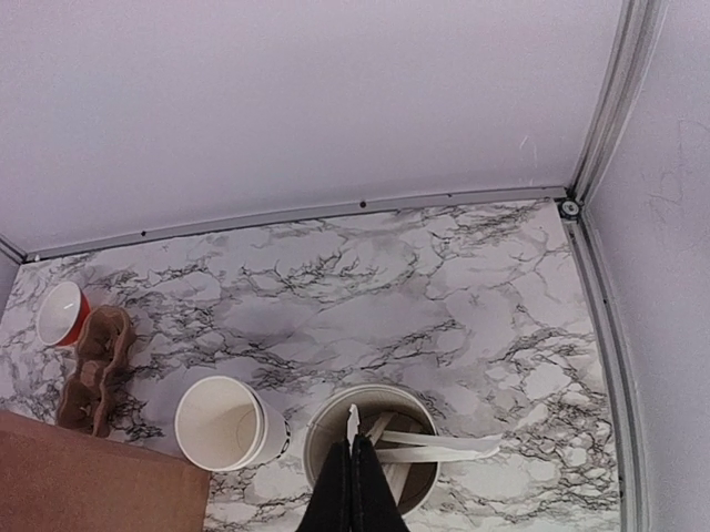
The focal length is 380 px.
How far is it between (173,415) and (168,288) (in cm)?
20.0

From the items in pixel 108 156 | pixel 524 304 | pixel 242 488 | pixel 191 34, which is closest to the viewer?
pixel 191 34

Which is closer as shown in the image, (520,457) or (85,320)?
(520,457)

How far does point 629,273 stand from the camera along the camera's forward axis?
1.356ft

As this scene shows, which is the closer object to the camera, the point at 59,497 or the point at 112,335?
the point at 59,497

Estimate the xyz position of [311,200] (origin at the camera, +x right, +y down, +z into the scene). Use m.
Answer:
(-0.053, -0.096, 0.579)

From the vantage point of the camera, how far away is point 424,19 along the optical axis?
330mm

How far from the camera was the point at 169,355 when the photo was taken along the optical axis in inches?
19.42

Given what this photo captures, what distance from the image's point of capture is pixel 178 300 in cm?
53.9

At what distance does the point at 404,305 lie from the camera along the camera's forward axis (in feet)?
1.536

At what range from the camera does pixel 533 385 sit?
38.5 centimetres

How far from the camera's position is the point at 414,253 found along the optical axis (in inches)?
19.80

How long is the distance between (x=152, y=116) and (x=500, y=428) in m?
0.569

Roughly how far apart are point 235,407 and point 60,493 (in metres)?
0.213

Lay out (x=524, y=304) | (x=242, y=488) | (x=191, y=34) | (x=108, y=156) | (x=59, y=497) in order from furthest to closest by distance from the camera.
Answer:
(x=108, y=156) > (x=524, y=304) > (x=242, y=488) > (x=191, y=34) > (x=59, y=497)

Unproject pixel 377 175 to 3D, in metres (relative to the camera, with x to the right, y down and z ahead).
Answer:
(0.045, -0.124, 0.533)

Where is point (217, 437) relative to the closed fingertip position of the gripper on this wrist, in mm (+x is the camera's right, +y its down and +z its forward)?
(-134, 129, 261)

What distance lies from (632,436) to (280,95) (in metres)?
0.612

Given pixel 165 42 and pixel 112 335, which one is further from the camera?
pixel 112 335

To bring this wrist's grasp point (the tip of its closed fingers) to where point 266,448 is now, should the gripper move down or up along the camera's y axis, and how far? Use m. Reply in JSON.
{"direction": "down", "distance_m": 0.121}

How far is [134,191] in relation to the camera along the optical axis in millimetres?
559

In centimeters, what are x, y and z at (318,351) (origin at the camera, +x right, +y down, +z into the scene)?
(-3.3, 10.9, 45.8)

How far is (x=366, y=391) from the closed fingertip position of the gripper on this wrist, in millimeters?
206

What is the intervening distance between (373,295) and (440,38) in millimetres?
317

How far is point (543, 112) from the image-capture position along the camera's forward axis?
0.417m

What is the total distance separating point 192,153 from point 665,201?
1.981 ft

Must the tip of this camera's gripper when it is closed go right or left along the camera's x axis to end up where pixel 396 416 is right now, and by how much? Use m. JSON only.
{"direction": "right", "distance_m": 0.046}
